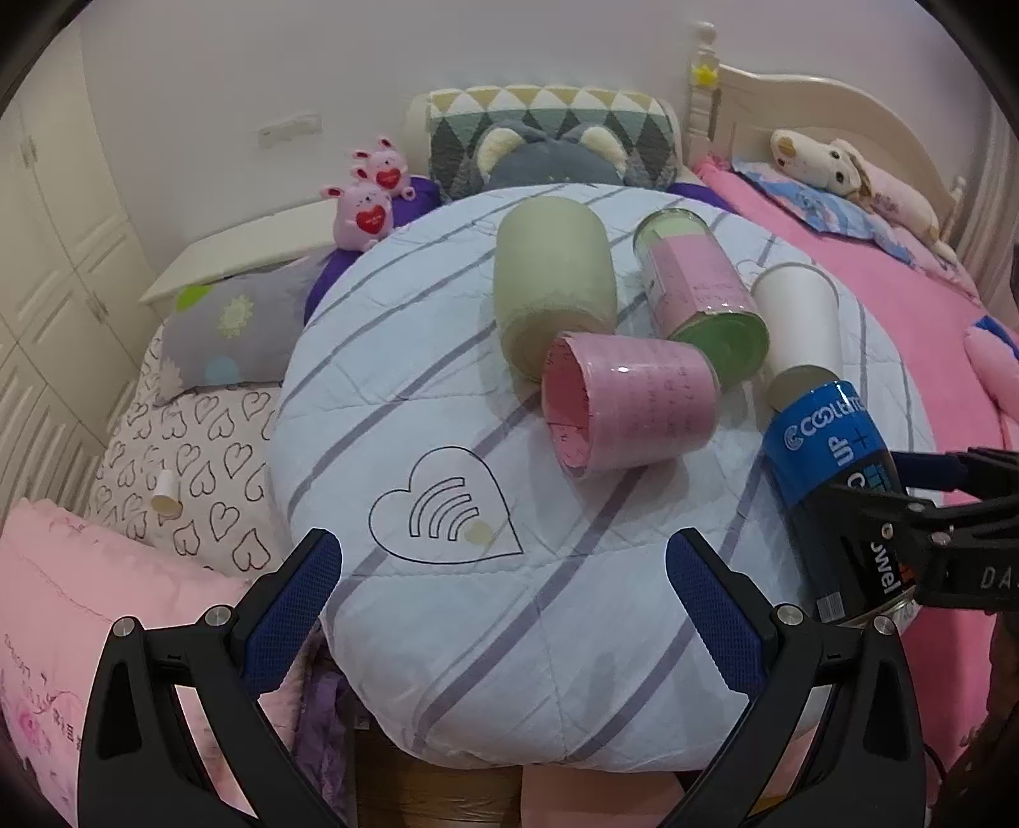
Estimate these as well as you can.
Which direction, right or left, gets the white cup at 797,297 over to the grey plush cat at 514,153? Left
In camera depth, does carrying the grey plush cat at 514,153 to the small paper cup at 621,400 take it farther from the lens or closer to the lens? Closer
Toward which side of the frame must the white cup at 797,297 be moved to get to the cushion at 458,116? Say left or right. Left
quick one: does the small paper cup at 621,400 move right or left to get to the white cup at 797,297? Right
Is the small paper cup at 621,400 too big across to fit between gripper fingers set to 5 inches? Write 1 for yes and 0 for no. 0
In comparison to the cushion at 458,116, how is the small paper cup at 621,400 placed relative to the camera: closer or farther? Closer
